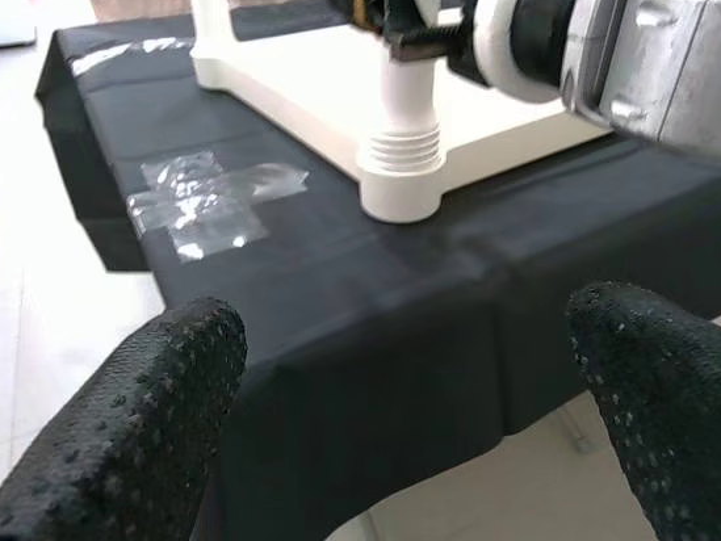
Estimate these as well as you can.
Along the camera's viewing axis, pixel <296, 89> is 44.8 cm out.
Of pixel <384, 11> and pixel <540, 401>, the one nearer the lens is pixel <384, 11>.
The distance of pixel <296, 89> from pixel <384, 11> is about 23.0 cm.
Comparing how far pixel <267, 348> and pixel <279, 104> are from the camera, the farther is pixel <279, 104>.
